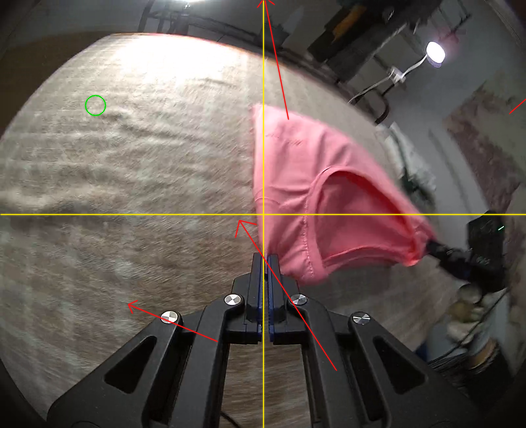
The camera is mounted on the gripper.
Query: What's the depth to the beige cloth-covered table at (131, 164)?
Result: Approx. 153 millimeters.
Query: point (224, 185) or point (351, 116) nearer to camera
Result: Point (224, 185).
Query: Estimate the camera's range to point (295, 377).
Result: Approx. 136 millimeters.
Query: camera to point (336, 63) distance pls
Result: Approx. 693 millimeters.
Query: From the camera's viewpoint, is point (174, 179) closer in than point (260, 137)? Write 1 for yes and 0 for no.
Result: 1
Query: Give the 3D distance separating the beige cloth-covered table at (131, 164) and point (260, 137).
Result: Approx. 142 millimeters.
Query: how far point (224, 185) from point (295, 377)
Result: Approx. 197 millimeters.
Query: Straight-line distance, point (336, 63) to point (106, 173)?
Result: Approx. 977 millimeters.
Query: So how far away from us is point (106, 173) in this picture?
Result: Approx. 139 millimeters.
